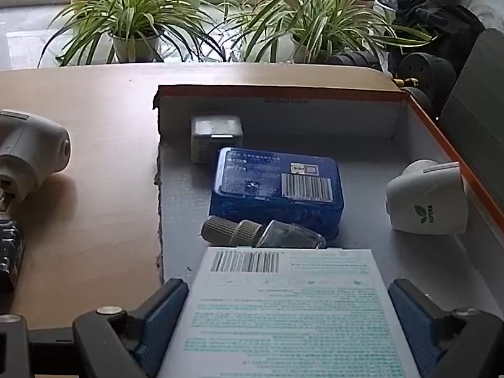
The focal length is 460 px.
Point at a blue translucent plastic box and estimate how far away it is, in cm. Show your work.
Pixel: (259, 186)
Endpoints: (215, 175), (343, 202)
Apparent size = sqrt((343 - 215)^2 + (202 - 175)^2) = 131 px
Actual size ≈ 8.3 cm
Distance from the camera = focal length * actual size / apparent size = 460 * 8.3 / 131 = 29.1 cm
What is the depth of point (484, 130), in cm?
86.2
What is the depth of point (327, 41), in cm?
120.9
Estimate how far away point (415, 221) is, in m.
0.306
